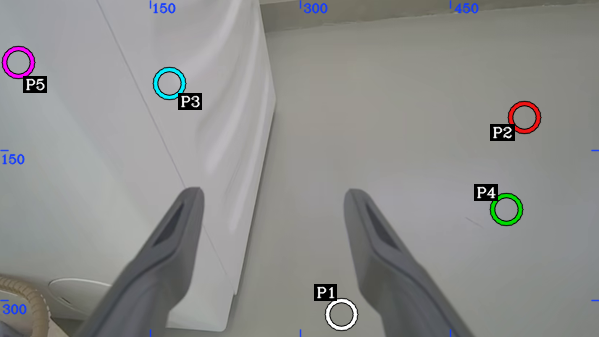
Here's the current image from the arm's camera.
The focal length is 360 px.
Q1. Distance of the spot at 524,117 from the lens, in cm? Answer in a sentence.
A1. The camera's distance to the spot at 524,117 comes out to 61.2 cm.

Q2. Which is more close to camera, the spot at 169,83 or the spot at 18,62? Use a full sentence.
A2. Of the spot at 18,62 and the spot at 169,83, the one nearer the lens is the spot at 18,62.

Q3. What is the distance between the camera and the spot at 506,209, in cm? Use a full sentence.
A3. The camera sees the spot at 506,209 at a depth of 48.8 cm.

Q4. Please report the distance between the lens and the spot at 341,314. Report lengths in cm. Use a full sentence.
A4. In camera coordinates, the spot at 341,314 has a depth of 40.8 cm.

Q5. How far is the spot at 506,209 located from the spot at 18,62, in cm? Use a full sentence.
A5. Measured in 3D, the distance from the spot at 506,209 to the spot at 18,62 is 53.1 cm.

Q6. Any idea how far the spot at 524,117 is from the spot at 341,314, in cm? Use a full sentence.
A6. The distance of the spot at 524,117 from the spot at 341,314 is about 45.0 cm.

